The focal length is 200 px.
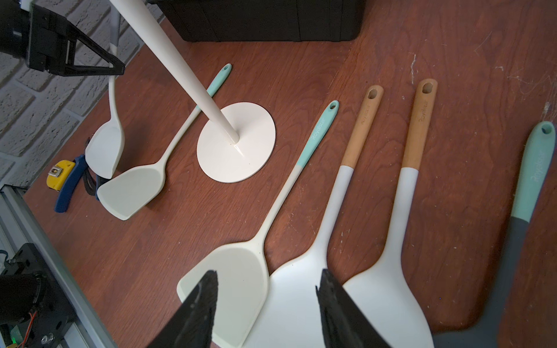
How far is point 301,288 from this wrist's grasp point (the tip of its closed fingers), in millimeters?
148

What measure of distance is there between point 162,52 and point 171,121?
21.9cm

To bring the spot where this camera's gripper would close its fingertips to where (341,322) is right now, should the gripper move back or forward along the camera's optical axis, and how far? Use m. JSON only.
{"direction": "back", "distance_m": 0.027}

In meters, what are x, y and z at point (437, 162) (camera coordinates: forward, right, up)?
(0.236, 0.204, 0.010)

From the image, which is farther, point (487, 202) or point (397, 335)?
point (487, 202)

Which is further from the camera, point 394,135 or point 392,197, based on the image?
point 394,135

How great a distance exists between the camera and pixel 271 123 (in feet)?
1.024

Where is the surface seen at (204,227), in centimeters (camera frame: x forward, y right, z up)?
(28.8, -9.5, -7.7)

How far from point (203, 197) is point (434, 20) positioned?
441mm

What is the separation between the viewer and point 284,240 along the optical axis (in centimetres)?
25.1

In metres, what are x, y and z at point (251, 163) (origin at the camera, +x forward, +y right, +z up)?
(0.296, -0.026, 0.010)

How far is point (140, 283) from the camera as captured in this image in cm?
28.5

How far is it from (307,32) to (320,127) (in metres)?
0.177

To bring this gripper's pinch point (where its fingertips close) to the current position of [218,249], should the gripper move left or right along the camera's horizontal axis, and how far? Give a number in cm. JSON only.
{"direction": "left", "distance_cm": 6.6}

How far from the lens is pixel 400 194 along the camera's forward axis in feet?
0.726

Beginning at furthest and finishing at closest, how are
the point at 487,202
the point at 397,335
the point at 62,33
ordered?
the point at 62,33 → the point at 487,202 → the point at 397,335

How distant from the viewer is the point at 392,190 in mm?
238

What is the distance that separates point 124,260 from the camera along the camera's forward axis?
1.003 feet

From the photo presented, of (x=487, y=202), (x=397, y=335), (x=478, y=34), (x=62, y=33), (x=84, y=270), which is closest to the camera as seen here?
(x=397, y=335)

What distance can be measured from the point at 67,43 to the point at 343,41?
40.9cm

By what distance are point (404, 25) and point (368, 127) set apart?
0.194 m

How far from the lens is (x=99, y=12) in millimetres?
490

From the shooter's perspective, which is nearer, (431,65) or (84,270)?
(431,65)

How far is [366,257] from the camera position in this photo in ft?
0.732

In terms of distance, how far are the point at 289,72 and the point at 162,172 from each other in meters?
0.272

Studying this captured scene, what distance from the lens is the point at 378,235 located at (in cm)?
22.6

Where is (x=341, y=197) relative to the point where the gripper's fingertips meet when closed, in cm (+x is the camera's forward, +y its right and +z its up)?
(14.2, 8.8, 2.0)
